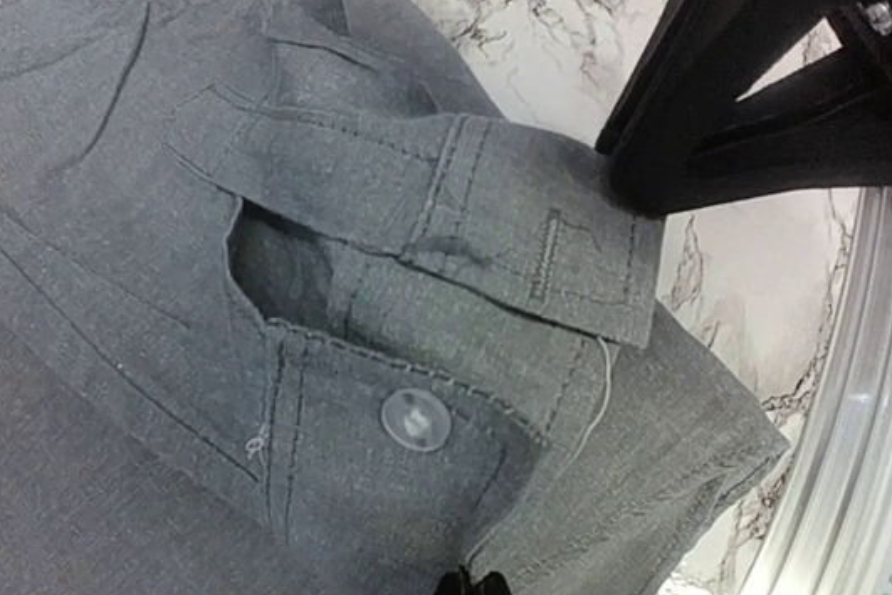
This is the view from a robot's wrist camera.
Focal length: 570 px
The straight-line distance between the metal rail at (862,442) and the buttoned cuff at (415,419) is 23 cm.
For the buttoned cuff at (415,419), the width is 4 cm.
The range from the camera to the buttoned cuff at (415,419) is 9 cm.
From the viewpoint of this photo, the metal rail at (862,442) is 21 cm away.
